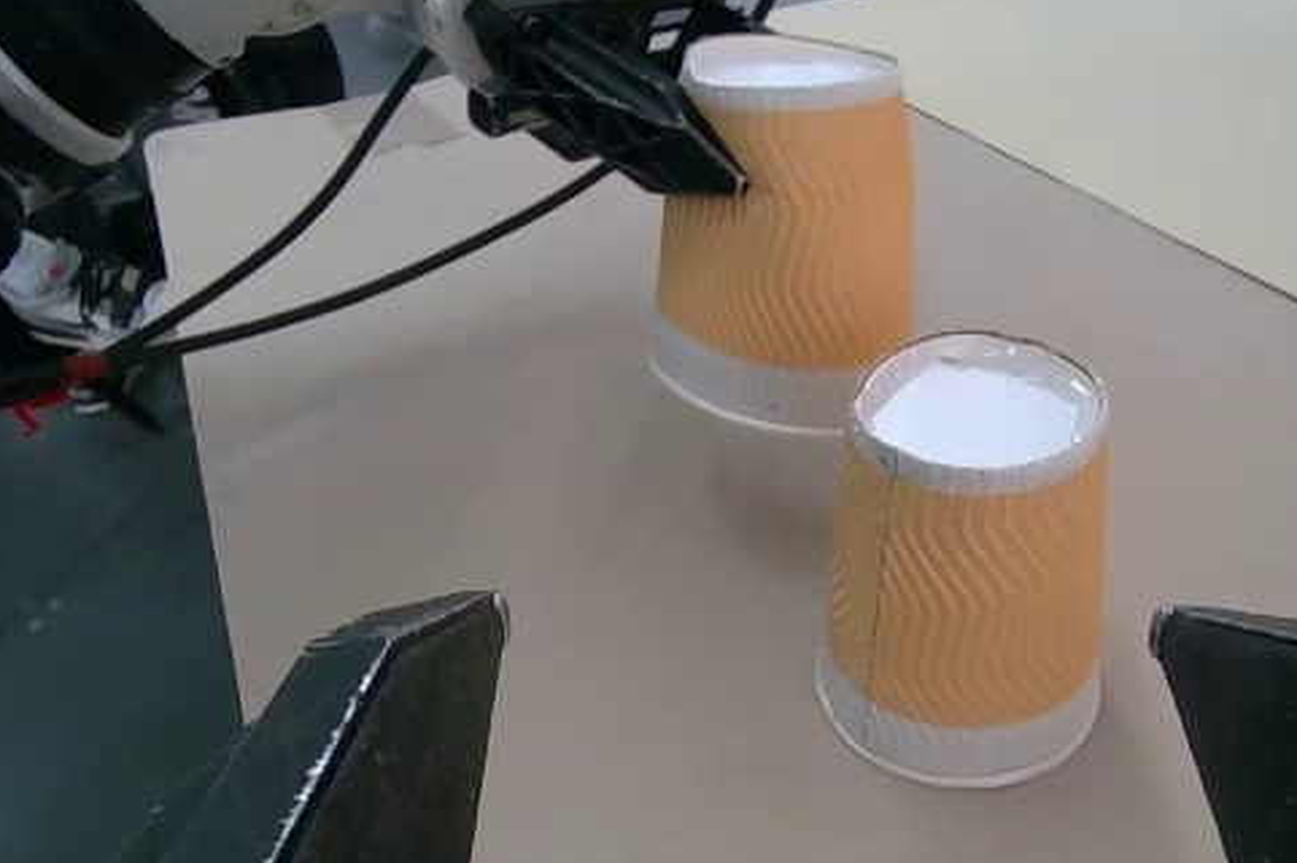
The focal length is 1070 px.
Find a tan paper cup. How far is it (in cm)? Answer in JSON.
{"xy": [958, 672], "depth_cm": 22.9}
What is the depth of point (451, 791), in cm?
8.3
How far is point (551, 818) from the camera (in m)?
0.247
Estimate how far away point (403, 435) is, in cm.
36.8
